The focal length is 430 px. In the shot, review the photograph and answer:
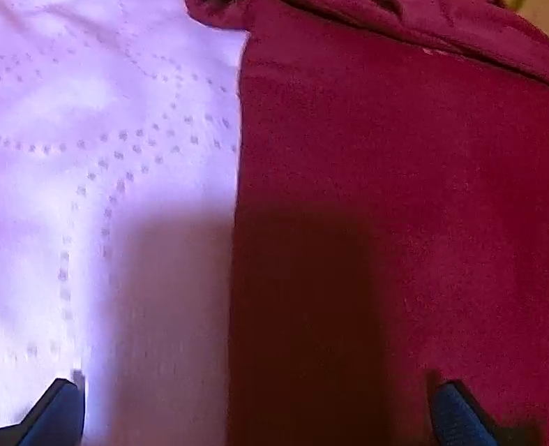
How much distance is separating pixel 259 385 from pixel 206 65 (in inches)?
6.83

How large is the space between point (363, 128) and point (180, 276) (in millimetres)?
123

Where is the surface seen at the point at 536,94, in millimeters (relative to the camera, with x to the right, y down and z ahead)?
(225, -115, 308)

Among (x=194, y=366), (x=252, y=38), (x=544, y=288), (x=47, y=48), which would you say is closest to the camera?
(x=194, y=366)

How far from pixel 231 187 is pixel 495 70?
28.0cm

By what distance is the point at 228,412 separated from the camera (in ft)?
0.37

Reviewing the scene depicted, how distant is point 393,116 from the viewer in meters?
0.22

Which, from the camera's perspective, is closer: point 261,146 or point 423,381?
point 423,381

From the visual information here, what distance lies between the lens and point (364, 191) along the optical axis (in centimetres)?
17.9

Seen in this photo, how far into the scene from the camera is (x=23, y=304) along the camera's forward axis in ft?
0.38

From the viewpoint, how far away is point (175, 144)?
0.580ft

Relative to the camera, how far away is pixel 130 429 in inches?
3.99

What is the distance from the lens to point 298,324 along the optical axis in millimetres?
134

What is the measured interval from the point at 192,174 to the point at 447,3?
33.9cm

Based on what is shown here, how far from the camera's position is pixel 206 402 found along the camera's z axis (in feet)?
0.37

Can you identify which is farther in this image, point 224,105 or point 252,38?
point 252,38

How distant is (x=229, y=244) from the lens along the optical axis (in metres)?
0.15

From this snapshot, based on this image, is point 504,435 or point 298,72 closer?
point 504,435

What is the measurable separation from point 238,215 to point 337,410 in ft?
0.25

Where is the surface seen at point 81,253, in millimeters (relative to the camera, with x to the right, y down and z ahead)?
(-64, 9, 133)

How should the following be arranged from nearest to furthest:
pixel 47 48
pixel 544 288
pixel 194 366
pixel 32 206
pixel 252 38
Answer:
pixel 194 366
pixel 32 206
pixel 544 288
pixel 47 48
pixel 252 38

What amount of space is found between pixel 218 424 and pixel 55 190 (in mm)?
103

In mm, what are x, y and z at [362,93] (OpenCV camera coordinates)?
(50, -74, 232)
